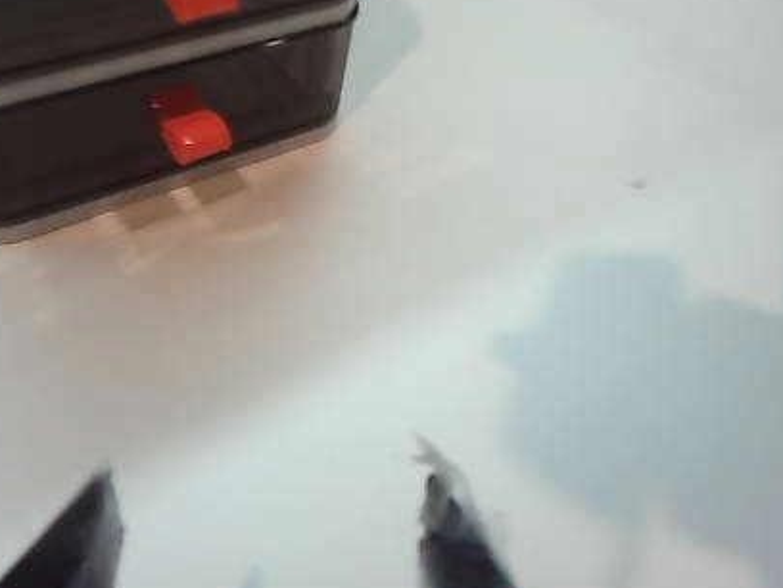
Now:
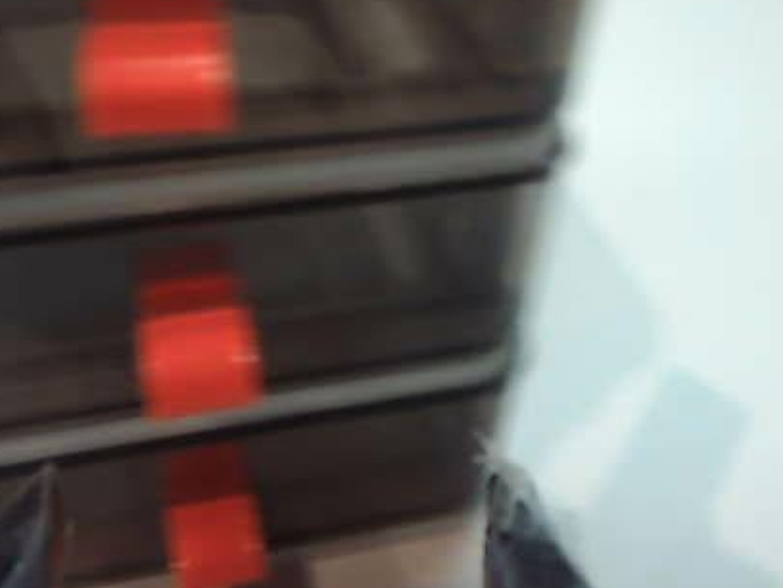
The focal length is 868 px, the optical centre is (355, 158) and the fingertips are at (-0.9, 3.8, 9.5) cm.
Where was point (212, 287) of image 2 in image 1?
out of view
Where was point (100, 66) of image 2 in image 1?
out of view
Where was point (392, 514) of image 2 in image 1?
[287, 129]
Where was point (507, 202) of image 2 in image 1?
out of view
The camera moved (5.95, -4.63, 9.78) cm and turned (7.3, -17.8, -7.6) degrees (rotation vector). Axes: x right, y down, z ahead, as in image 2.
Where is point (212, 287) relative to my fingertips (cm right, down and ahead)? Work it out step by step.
In image 1: out of view, so can't triangulate
Estimated depth ≈ 13.9 cm
Right of the camera = (x - centre x) × depth / focal length = (212 - 355) × 13.9 / 868 = -2.3 cm
Down from the camera = (y - centre y) × depth / focal length = (287 - 158) × 13.9 / 868 = 2.1 cm
From the fingertips = (right, down, depth) - fingertips = (-2.3, 2.1, 13.9) - (-0.9, 3.8, 9.5) = (-1.4, -1.7, 4.4) cm
Is that point where the fingertips would close? no
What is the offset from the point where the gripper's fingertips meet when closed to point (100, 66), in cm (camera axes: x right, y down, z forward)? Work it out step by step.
In image 1: out of view, so can't triangulate
Estimated depth ≈ 10.5 cm
Right of the camera = (x - centre x) × depth / focal length = (100 - 355) × 10.5 / 868 = -3.1 cm
Down from the camera = (y - centre y) × depth / focal length = (66 - 158) × 10.5 / 868 = -1.1 cm
From the fingertips = (right, down, depth) - fingertips = (-3.1, -1.1, 10.5) - (-0.9, 3.8, 9.5) = (-2.2, -4.9, 1.0) cm
Is that point where the fingertips would close? no
